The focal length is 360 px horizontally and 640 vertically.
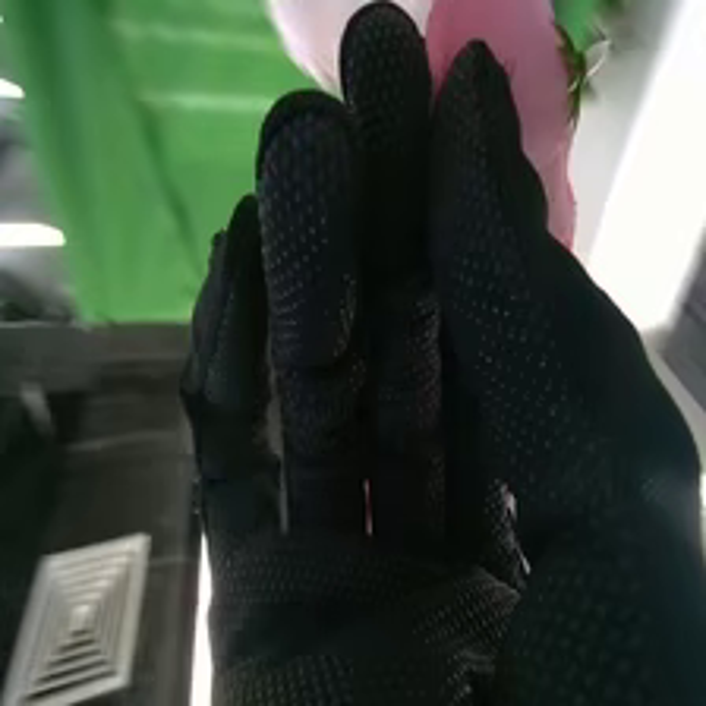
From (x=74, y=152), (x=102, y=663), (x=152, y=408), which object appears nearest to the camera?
(x=74, y=152)

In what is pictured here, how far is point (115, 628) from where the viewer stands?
1.585 meters

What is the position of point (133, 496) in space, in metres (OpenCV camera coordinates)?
(-1.193, 0.439, 1.898)

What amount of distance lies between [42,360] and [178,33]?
216.5cm

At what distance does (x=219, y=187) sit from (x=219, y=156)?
0.061 metres

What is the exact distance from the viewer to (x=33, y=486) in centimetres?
205.2

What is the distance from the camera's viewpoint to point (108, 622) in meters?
1.594

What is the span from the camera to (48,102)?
1050mm

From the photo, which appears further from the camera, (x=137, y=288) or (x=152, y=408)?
(x=152, y=408)

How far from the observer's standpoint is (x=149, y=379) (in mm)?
2215

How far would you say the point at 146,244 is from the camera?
123.0 centimetres

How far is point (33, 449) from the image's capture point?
2147mm

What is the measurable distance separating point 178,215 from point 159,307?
219 millimetres

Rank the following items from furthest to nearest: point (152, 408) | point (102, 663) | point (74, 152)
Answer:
point (152, 408), point (102, 663), point (74, 152)

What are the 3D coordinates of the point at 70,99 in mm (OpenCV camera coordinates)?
(-857, -426, 1061)

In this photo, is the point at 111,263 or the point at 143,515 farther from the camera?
the point at 143,515

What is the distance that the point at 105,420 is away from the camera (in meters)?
2.052

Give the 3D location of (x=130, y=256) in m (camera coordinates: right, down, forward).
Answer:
(-0.786, -0.185, 1.234)

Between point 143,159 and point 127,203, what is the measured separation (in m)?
0.106

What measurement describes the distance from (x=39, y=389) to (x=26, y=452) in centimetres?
24.5

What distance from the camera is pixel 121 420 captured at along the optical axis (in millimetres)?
2071

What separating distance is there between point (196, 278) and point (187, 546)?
0.957 m

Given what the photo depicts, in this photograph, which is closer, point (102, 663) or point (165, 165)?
point (165, 165)
